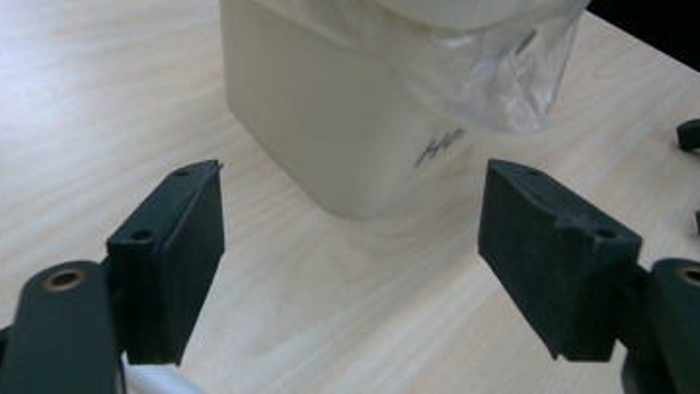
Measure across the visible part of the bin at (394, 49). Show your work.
Physical size: about 18.8 cm
Edge pixels: (225, 72), (562, 72)
Apparent size = 562 - 225 = 337 px
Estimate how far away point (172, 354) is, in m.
0.07
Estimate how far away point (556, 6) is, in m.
0.18
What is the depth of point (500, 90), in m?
0.19
